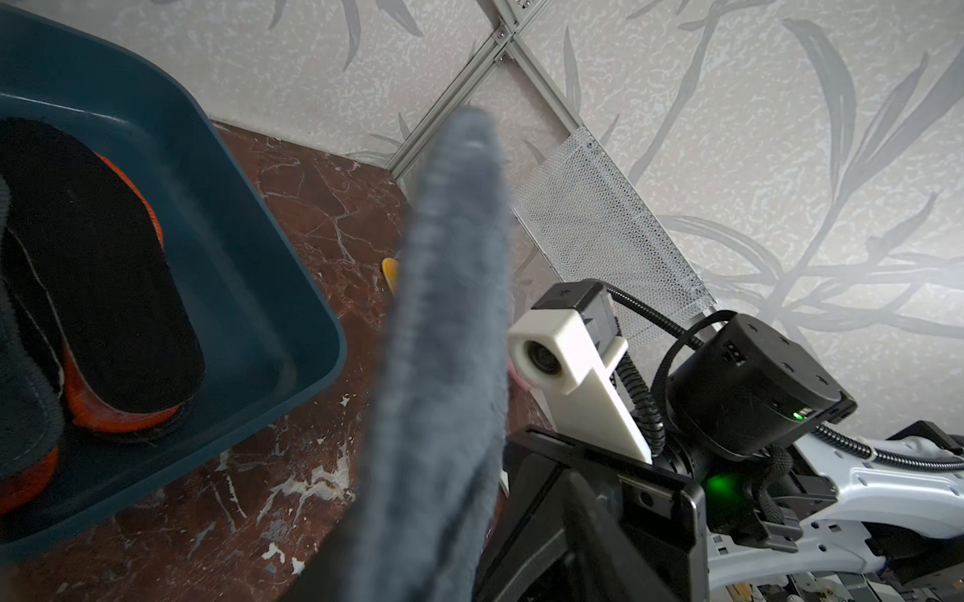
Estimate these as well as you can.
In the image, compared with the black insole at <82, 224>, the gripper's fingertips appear lower.
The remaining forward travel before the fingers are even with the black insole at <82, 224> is 17.8 cm.
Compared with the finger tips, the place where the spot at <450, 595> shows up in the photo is lower.
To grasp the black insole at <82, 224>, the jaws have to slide left.
